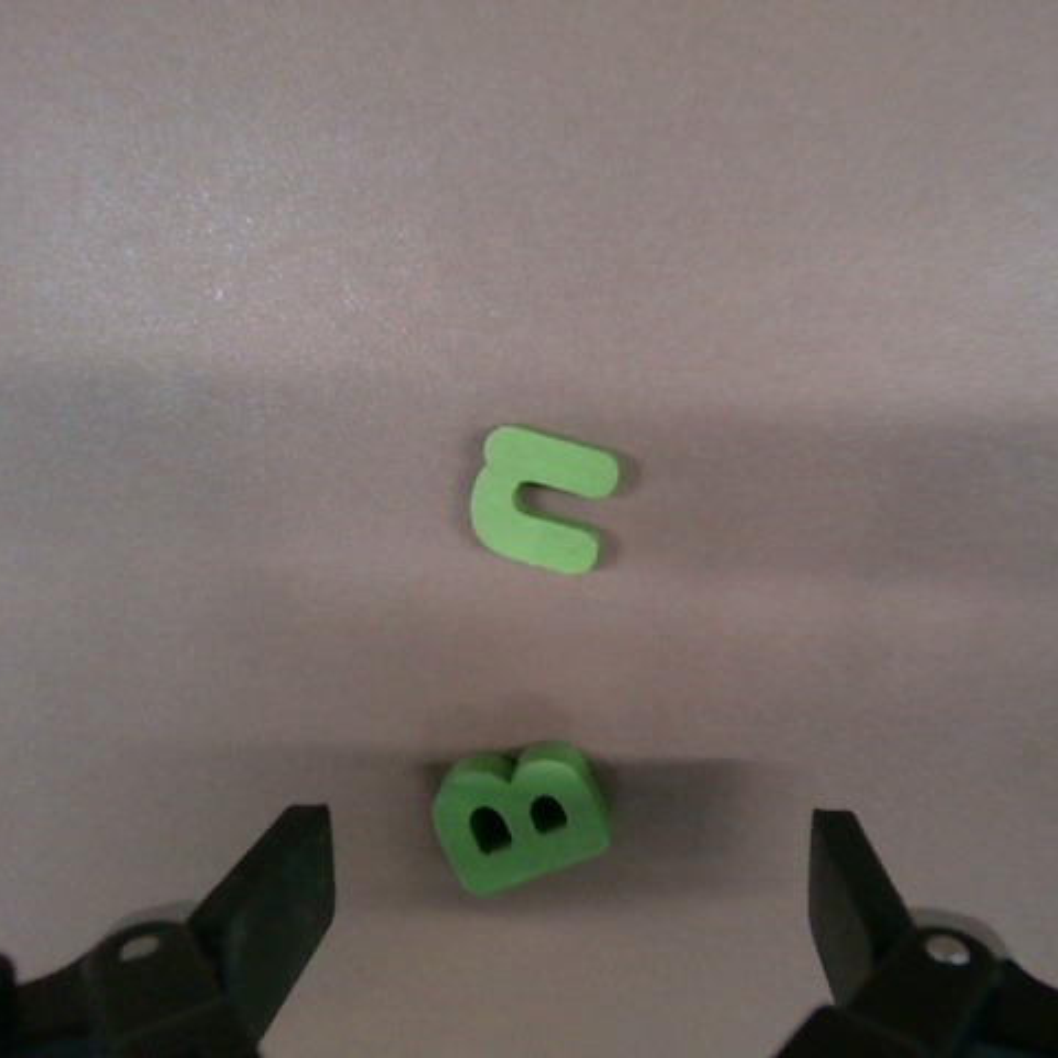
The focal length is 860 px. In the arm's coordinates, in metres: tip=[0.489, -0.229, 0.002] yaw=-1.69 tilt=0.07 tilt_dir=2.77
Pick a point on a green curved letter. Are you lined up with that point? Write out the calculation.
Green curved letter: at (499, 505)
Going straight down, the gripper lands at: (570, 858)
Gap right in the image ~ -0.011 m
Gap up in the image ~ 0.069 m
Image right, in the arm's axes = (cos(yaw), sin(yaw)) = (cos(-1.69), sin(-1.69)) = (-0.119, -0.993)
Image up, in the arm's axes = (-sin(yaw), cos(yaw)) = (0.993, -0.119)
Move = gap right * image right + gap up * image up = -0.011 * (-0.119, -0.993) + 0.069 * (0.993, -0.119) = (0.070, 0.003) m
Goal = tip + move = (0.489, -0.229) + (0.070, 0.003) = (0.559, -0.226) m
Length of the move = sqrt(0.070**2 + 0.003**2) = 0.070 m
Lined up (within 0.02 m)? 0.070 >= 0.02, so no
